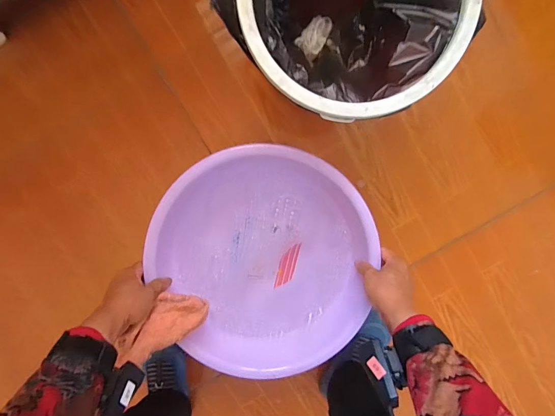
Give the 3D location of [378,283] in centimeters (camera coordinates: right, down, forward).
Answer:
(13.3, 9.9, 47.9)

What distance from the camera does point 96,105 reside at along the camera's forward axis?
0.74m

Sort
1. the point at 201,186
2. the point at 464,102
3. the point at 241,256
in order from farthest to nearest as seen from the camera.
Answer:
1. the point at 464,102
2. the point at 241,256
3. the point at 201,186

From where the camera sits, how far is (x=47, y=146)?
2.418 feet

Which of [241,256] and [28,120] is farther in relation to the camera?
[28,120]

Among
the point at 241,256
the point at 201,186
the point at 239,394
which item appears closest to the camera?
the point at 201,186

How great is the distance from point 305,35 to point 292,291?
41.8cm

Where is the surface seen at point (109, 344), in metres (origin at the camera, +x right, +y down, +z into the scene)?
(-0.190, 0.154, 0.412)

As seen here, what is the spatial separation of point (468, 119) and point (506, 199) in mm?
190

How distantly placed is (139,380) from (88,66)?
1.980ft

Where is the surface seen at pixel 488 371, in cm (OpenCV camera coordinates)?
(47.8, 37.1, 82.6)

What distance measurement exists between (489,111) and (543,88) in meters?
0.13

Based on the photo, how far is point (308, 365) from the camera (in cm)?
55.5

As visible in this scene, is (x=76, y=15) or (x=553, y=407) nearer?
(x=76, y=15)

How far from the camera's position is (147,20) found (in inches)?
27.74

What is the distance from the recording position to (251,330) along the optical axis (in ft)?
2.06

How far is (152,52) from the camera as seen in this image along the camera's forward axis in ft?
2.38

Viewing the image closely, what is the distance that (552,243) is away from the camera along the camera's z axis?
31.34 inches

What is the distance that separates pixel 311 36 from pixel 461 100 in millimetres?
372

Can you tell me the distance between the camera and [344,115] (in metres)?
0.44

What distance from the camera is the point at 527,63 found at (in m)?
0.75

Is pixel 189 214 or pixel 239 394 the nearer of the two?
pixel 189 214

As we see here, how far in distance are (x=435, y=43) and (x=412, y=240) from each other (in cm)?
44.3
